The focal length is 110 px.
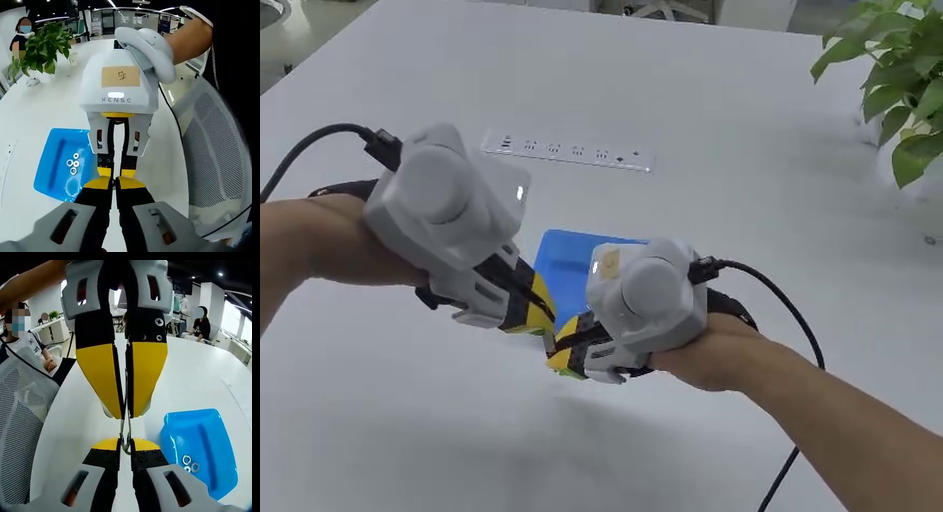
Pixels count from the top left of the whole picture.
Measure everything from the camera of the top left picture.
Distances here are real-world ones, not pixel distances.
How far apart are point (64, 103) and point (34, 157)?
23.3 centimetres

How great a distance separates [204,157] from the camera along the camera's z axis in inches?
9.79

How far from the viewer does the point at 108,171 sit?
15.1cm

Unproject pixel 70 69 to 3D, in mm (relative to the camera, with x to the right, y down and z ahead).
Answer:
(-341, -365, 571)

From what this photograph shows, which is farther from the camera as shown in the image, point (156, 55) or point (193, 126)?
point (193, 126)

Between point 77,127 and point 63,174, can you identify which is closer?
point 63,174

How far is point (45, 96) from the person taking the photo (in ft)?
1.34

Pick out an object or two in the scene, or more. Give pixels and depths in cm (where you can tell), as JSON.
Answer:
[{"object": "container", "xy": [54, 158], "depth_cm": 24.2}, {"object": "mesh chair", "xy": [211, 158]}]

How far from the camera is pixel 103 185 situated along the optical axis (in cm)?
9.0

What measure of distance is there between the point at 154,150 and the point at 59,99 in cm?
40.7

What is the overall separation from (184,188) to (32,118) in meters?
0.57

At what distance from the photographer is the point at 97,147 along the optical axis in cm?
14.9

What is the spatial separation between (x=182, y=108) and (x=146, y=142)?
27.5 centimetres

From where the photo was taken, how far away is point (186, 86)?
1.80 m

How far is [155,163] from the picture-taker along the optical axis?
0.26 meters

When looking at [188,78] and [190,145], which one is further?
[188,78]

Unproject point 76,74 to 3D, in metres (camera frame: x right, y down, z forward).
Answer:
(-0.264, -0.282, 0.514)

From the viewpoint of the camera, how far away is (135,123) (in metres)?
0.14
